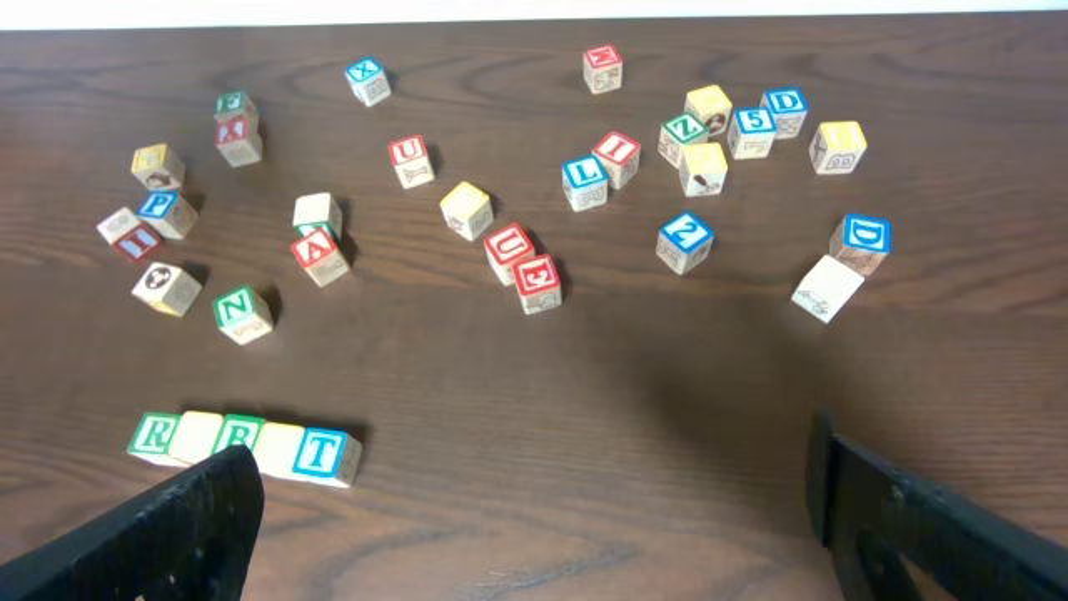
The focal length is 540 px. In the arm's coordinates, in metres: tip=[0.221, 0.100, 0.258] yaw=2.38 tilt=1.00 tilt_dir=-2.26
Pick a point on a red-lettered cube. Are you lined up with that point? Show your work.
Red-lettered cube: pixel (509, 247)
Where the gripper would land if lowered vertically: (580, 598)
Offset right in the picture: about -0.043 m
Offset up in the picture: about 0.233 m
Picture right, in the arm's axes = (cos(yaw), sin(yaw)) = (cos(2.38), sin(2.38)) = (-0.724, 0.690)
Picture up, in the arm's axes = (-sin(yaw), cos(yaw)) = (-0.690, -0.724)
Move = offset right * picture right + offset up * picture up = -0.043 * (-0.724, 0.690) + 0.233 * (-0.690, -0.724) = (-0.130, -0.198) m
Target = tip + move = (0.221, 0.100) + (-0.130, -0.198) = (0.091, -0.098) m
Length of the move = sqrt((-0.130)^2 + (-0.198)^2) = 0.237 m
Lined up (within 0.02 m)? 0.237 >= 0.02, so no
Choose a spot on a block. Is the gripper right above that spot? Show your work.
Block: pixel (685, 242)
Where the gripper would land if lowered vertically: (580, 598)
Offset right in the picture: about 0.089 m
Offset up in the picture: about 0.230 m
Picture right, in the arm's axes = (cos(yaw), sin(yaw)) = (cos(2.38), sin(2.38)) = (-0.724, 0.690)
Picture up, in the arm's axes = (-sin(yaw), cos(yaw)) = (-0.690, -0.724)
Move = offset right * picture right + offset up * picture up = 0.089 * (-0.724, 0.690) + 0.230 * (-0.690, -0.724) = (-0.223, -0.105) m
Target = tip + move = (0.221, 0.100) + (-0.223, -0.105) = (-0.002, -0.005) m
Length of the move = sqrt((-0.223)^2 + (-0.105)^2) = 0.246 m
Lined up (within 0.02 m)? 0.246 >= 0.02, so no
